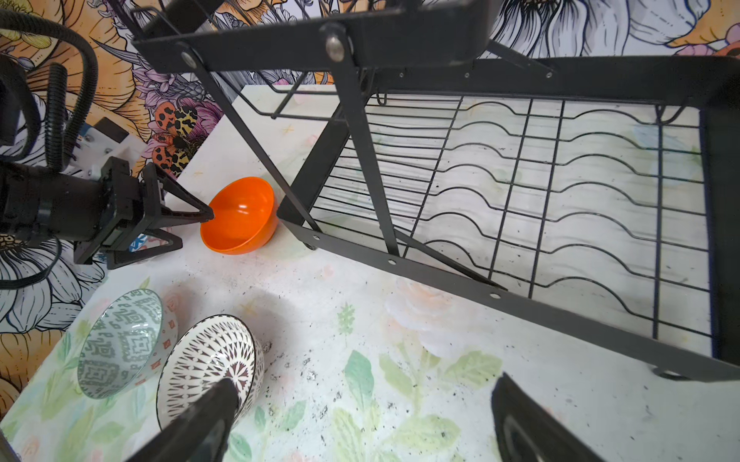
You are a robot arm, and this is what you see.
Looking at the frame, which way is the plain orange bowl seen at (240, 230) from the white lattice bowl seen at (217, 352), up or down?
Up.
quick one: does the white lattice bowl seen at (217, 352) have to move left or right to line up with the gripper?
Right.
Is the gripper to the left or right of the plain orange bowl seen at (240, 230) in the image?
Right.
What is the camera-frame offset (left/right, up/down, forward/back) of the plain orange bowl seen at (240, 230) relative to the grey-green patterned bowl seen at (132, 337)? I need it in millimetres.
Right by 131 millimeters / up by 140 millimeters / forward by 39 millimeters.
